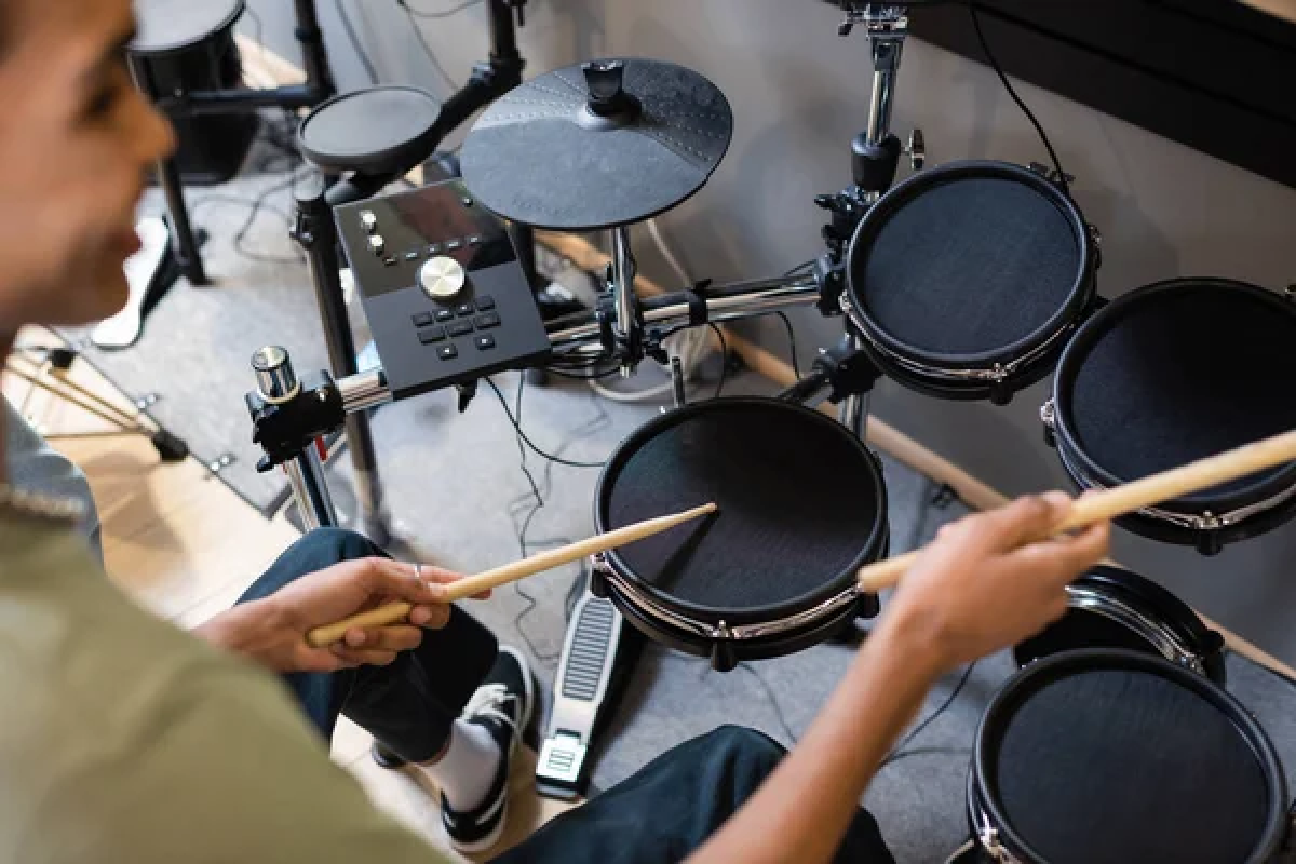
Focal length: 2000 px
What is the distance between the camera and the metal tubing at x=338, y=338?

It's about 221.5 centimeters away.

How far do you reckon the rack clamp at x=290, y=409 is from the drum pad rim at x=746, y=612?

Around 49.5 centimeters, point to point.

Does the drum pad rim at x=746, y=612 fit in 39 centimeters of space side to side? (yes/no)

Yes

